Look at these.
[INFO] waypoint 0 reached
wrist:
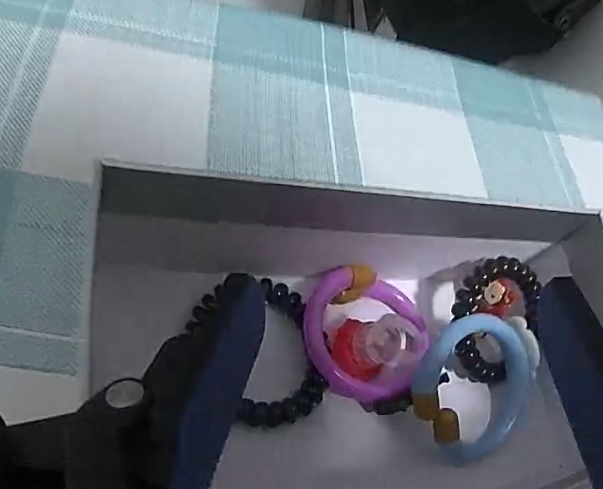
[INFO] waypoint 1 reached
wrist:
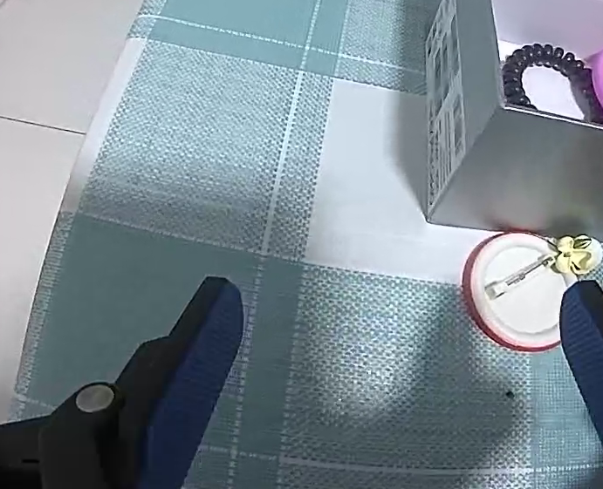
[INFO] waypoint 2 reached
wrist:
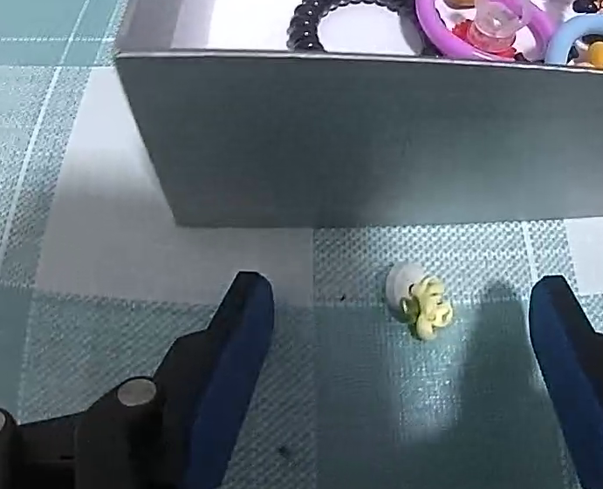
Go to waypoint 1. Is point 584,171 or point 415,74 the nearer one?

Checking point 584,171 against point 415,74, the one with less depth is point 584,171.

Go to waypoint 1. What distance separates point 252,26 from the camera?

The distance from the camera to point 252,26 is 20.0 cm.

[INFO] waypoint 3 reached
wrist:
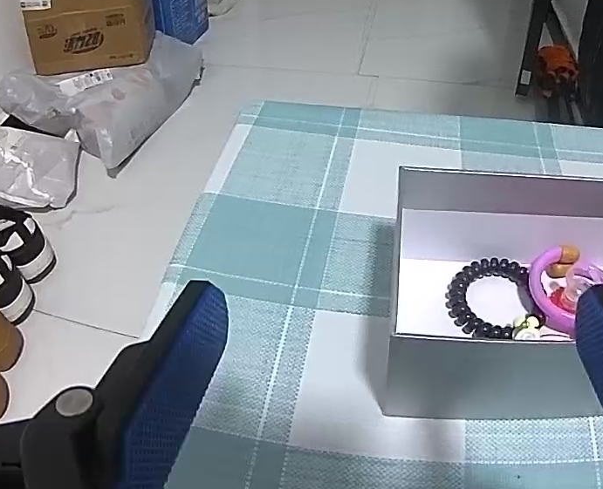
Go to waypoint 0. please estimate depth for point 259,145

The depth of point 259,145 is 22.9 cm.

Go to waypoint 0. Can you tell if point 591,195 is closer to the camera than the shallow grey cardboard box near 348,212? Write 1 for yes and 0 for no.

0

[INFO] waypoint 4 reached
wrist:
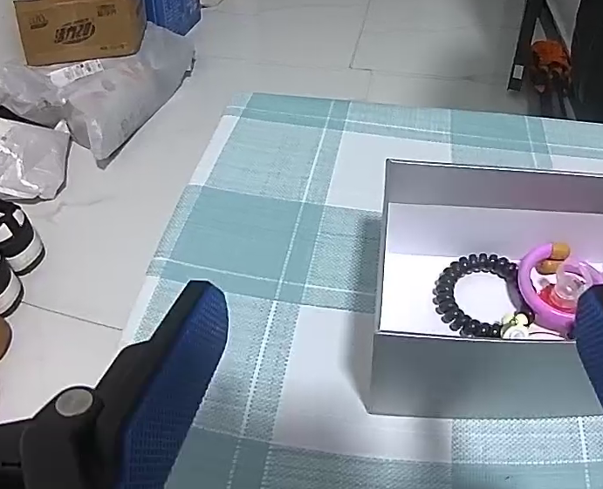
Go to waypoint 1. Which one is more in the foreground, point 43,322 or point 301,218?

Of point 301,218 and point 43,322, the one nearer the lens is point 43,322.

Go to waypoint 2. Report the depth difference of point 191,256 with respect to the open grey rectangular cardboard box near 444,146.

The offset in depth of point 191,256 relative to the open grey rectangular cardboard box near 444,146 is 3.1 cm.

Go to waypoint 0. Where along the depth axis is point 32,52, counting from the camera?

Point 32,52 has a depth from the camera of 20.4 cm.

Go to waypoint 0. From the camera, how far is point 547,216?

By my estimate, point 547,216 is 18.4 cm from the camera.

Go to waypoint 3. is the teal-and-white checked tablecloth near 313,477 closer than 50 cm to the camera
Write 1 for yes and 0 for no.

1

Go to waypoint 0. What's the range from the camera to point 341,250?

The distance between the camera and point 341,250 comes out to 18.6 cm.

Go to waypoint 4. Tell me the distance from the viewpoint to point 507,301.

Seen from the camera, point 507,301 lies at a depth of 25.7 cm.

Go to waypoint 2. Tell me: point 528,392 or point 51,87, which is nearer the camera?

In the depth comparison of point 528,392 and point 51,87, the closer one is point 528,392.

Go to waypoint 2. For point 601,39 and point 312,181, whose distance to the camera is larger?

Ranking point 601,39 and point 312,181 by depth, the farther comes out as point 601,39.

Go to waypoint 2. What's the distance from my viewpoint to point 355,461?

In camera coordinates, point 355,461 has a depth of 11.6 cm.

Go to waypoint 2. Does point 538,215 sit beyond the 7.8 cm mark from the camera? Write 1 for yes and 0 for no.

1

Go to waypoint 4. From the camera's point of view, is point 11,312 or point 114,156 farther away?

Given point 114,156 and point 11,312, the farther one from the lens is point 114,156.

